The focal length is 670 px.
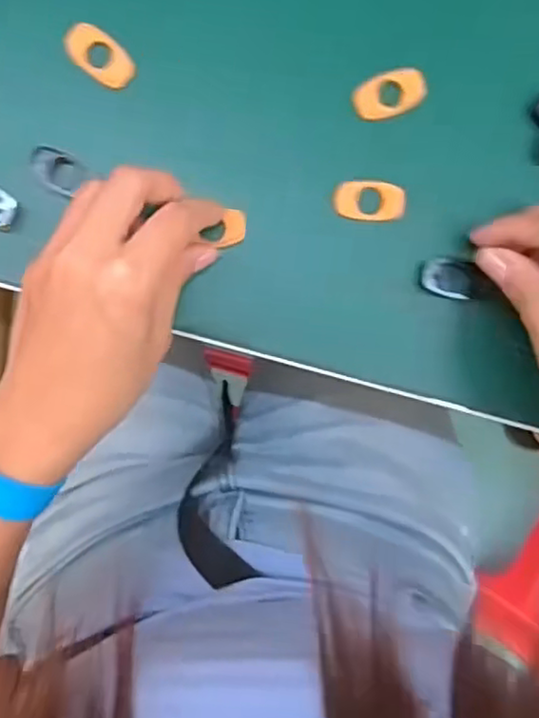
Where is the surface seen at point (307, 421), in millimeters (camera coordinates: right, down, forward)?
(27, 48, 517)

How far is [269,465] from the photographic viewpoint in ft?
1.627

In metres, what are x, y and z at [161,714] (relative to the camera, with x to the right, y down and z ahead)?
(-0.039, 0.127, 0.234)

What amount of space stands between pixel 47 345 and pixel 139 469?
22.2 cm

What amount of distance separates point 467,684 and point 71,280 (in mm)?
201

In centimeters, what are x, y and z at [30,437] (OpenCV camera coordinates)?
(-10.1, 3.3, 27.2)

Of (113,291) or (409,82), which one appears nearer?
(113,291)

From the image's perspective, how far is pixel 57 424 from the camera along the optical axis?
27.2 centimetres

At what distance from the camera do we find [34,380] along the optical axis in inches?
10.63

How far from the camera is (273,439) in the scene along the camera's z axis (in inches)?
20.26

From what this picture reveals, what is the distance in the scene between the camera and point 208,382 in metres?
0.567

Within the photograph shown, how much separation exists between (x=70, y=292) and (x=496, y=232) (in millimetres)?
196

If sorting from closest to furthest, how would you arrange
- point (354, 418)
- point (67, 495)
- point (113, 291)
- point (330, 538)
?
point (113, 291), point (330, 538), point (67, 495), point (354, 418)

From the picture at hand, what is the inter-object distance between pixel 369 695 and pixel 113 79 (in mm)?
283

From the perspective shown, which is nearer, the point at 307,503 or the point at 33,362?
the point at 33,362

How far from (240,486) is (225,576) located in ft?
0.293

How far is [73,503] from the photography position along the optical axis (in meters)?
0.462

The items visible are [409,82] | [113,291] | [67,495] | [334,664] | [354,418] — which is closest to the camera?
[334,664]

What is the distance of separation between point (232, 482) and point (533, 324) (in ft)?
0.772

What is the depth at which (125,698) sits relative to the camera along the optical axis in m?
0.224

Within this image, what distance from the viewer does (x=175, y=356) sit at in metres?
0.560

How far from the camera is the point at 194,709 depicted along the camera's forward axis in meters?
0.237

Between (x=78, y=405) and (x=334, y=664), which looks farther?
(x=78, y=405)
